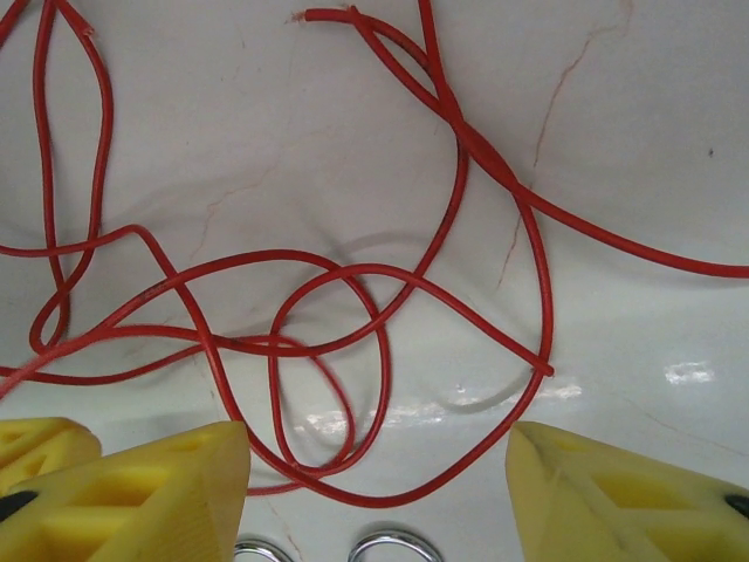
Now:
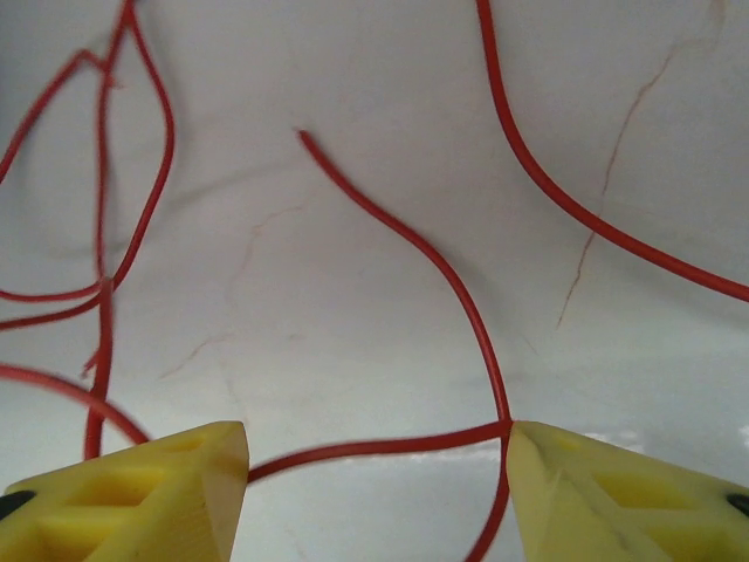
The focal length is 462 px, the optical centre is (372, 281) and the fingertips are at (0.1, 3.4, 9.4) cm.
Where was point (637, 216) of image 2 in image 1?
[565, 186]
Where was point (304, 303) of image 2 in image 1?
[264, 278]
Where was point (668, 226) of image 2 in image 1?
[592, 196]
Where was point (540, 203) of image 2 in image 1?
[479, 177]
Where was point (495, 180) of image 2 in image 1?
[439, 155]
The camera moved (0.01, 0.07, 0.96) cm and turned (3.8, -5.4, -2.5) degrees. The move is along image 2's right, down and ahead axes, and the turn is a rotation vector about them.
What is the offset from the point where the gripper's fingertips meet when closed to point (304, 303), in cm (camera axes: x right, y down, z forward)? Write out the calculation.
In image 1: (264, 278)
Lens distortion: small
Without the rotation = (264, 278) rotated by (-3.8, 5.4, 2.5) degrees = (309, 305)
Parallax in x = 309 - 304 = 5 px, too small to triangulate
Depth by eye ≈ 15.8 cm
Right of the camera = (x - centre x) · depth / focal length = (304 - 372) · 15.8 / 462 = -2.3 cm
Down from the camera = (y - centre y) · depth / focal length = (303 - 281) · 15.8 / 462 = 0.8 cm
From the fingertips = (right, down, depth) - fingertips = (-2.3, 0.8, 15.8) - (0.1, 3.4, 9.4) = (-2.4, -2.6, 6.4) cm
Would the fingertips close on that exact spot? no
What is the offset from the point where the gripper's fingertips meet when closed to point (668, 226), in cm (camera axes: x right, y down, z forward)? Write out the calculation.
In image 1: (592, 196)
Lens distortion: small, but the parallax is too slight for a reliable depth
Depth by eye ≈ 11.3 cm
Right of the camera ≈ 7.4 cm
Down from the camera ≈ -1.4 cm
From the fingertips = (right, down, depth) - fingertips = (7.4, -1.4, 11.3) - (0.1, 3.4, 9.4) = (7.3, -4.8, 1.9) cm
Would the fingertips close on that exact spot? no
